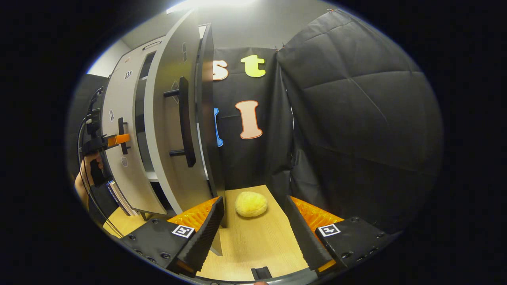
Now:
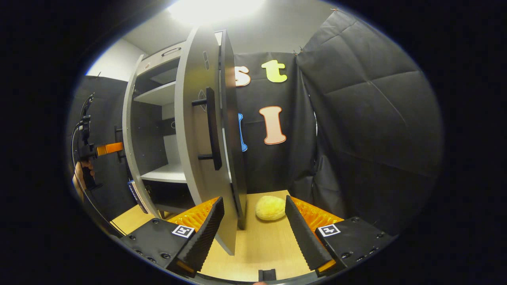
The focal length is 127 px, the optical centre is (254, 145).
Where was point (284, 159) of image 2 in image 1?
[261, 154]
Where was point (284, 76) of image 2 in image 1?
[263, 71]
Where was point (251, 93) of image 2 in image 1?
[228, 87]
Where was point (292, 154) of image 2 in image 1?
[268, 149]
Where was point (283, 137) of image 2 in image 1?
[259, 132]
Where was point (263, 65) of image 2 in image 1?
[242, 60]
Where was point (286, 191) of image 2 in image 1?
[264, 186]
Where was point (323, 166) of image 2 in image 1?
[300, 160]
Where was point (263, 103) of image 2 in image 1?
[239, 97]
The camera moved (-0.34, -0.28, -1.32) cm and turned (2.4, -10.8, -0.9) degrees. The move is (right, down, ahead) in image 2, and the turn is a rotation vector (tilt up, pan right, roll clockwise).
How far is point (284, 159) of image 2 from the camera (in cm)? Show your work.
Same point in image 1: (261, 154)
Lens distortion: small
Without the rotation = (261, 154) rotated by (-2.4, 10.8, 0.9) degrees = (285, 160)
Disparity in x = 285 - 284 = 1 px, too small to triangulate
Estimated depth ~ 104.8 cm
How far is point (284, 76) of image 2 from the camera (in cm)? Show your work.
Same point in image 1: (263, 71)
Lens distortion: too large to triangulate
Estimated depth ~ 99.8 cm
